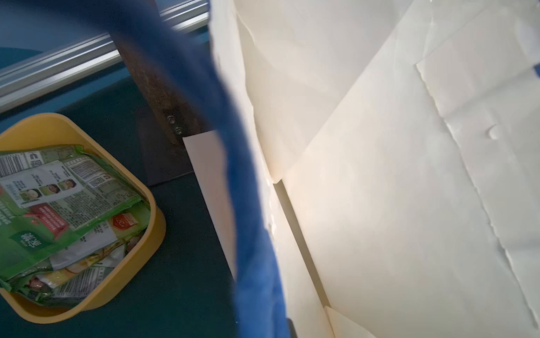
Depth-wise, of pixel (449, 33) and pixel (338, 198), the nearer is pixel (449, 33).
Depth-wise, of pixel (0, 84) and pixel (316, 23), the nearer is pixel (316, 23).
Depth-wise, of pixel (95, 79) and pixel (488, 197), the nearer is pixel (488, 197).
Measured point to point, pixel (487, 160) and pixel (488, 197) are 20 millimeters apart.
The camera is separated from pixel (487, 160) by 127 millimeters.
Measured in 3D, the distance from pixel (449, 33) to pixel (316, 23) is 71 millimeters.
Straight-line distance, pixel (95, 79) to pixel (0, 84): 116 millimeters.
